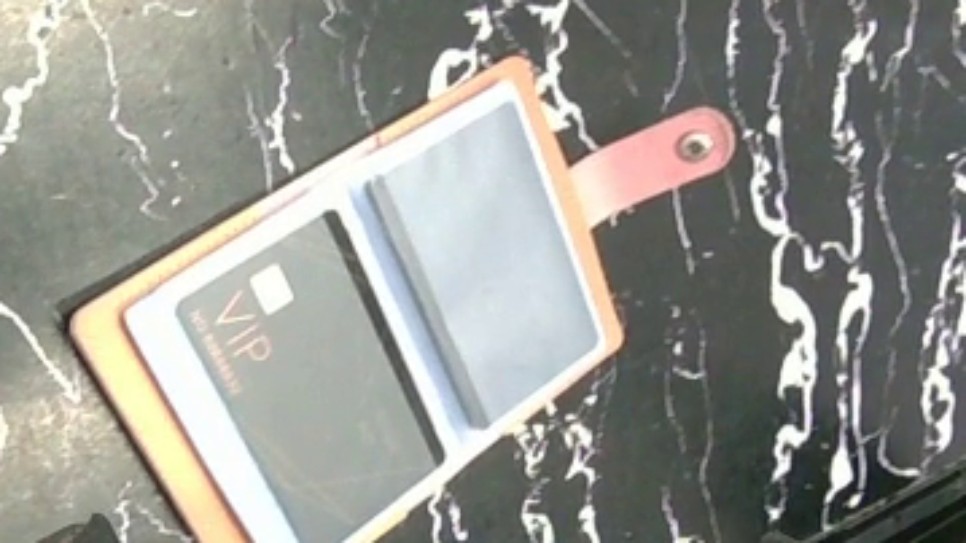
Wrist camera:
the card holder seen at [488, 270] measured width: 10.1 centimetres
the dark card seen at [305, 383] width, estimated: 5.1 centimetres
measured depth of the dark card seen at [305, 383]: 28.9 centimetres
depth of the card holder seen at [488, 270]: 31.6 centimetres
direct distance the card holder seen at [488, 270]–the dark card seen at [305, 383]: 6.7 centimetres
